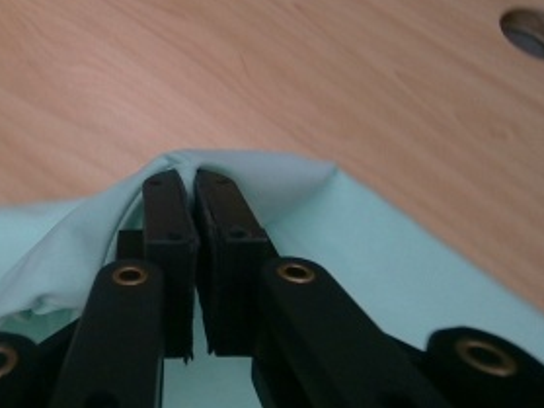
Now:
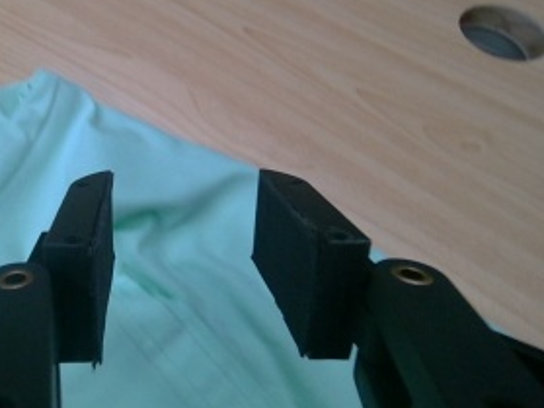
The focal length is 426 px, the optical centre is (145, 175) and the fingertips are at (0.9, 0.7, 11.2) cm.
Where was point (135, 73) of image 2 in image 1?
[190, 34]
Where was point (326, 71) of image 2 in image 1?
[370, 52]
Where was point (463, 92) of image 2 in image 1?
[496, 86]
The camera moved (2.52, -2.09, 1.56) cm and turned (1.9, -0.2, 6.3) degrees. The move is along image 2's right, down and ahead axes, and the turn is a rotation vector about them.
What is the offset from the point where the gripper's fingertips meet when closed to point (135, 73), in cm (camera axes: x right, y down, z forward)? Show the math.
In image 1: (190, 34)
Lens distortion: small
Corrected for the turn = (190, 34) rotated by (-1.9, 0.2, -6.3) degrees = (176, 45)
Shift in x = 176 − 135 = 41 px
Pixels from centre = 176 − 145 = 31 px
Depth = (focal length × move right − pixels from centre × move ahead) / shift = (426 × 2.52 − 31 × 1.56) / 41 = (1073.52 − 48.36) / 41 = 1025.16 / 41 = 25.0 cm
Right of the camera = (x − centre x) × depth / focal length = (135 − 145) × 25.0 / 426 = -0.6 cm
Down from the camera = (y − centre y) × depth / focal length = (73 − 175) × 25.0 / 426 = -6.0 cm
Offset = (right, down, depth) − fingertips = (-0.6, -6.0, 25.0) − (0.9, 0.7, 11.2) = (-1.5, -6.7, 13.8) cm
Is that point where the fingertips would close? no
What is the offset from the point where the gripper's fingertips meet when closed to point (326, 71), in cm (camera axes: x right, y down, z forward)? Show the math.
In image 1: (370, 52)
Lens distortion: small
Corrected for the turn = (370, 52) rotated by (-1.9, 0.2, -6.3) degrees = (356, 43)
Shift in x = 356 − 326 = 30 px
Pixels from centre = 356 − 145 = 211 px
Depth = (focal length × move right − pixels from centre × move ahead) / shift = (426 × 2.52 − 211 × 1.56) / 30 = (1073.52 − 329.16) / 30 = 744.36 / 30 = 24.8 cm
Right of the camera = (x − centre x) × depth / focal length = (326 − 145) × 24.8 / 426 = 10.5 cm
Down from the camera = (y − centre y) × depth / focal length = (71 − 175) × 24.8 / 426 = -6.1 cm
Offset = (right, down, depth) − fingertips = (10.5, -6.1, 24.8) − (0.9, 0.7, 11.2) = (9.6, -6.8, 13.6) cm
Is that point where the fingertips would close? no
